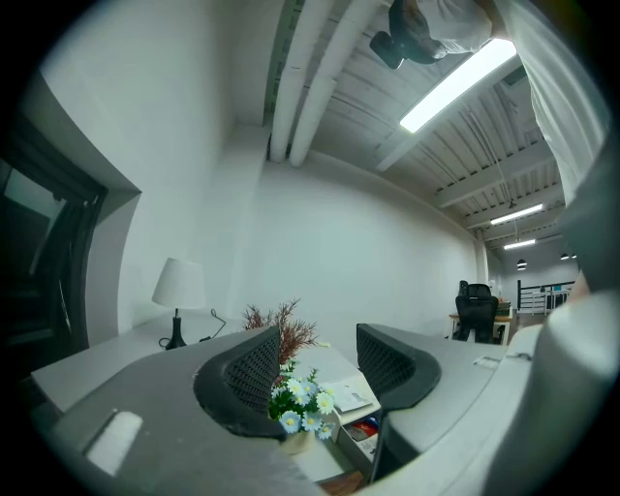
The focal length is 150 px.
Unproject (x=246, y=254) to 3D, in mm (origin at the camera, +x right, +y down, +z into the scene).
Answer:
(-582, 47, 1246)

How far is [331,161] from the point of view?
1.61m

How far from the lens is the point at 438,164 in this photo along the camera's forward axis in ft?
5.34

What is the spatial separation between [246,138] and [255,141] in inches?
4.11

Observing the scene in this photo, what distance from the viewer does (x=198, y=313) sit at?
835mm

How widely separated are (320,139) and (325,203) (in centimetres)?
85.8

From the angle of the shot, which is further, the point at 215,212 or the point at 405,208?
the point at 405,208

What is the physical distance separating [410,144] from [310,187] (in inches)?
48.47

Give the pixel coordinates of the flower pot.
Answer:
(300,412)

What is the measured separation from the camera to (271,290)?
1.26 metres

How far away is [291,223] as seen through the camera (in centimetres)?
141.0

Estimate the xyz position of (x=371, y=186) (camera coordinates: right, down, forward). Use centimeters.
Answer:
(80.9, -84.8, 180.9)

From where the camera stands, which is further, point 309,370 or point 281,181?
point 281,181

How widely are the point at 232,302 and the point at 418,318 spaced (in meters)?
2.38

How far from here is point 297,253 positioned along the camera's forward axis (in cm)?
138.5

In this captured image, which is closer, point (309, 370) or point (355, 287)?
point (309, 370)

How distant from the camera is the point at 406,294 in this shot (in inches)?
68.09

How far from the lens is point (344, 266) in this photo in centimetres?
150.6
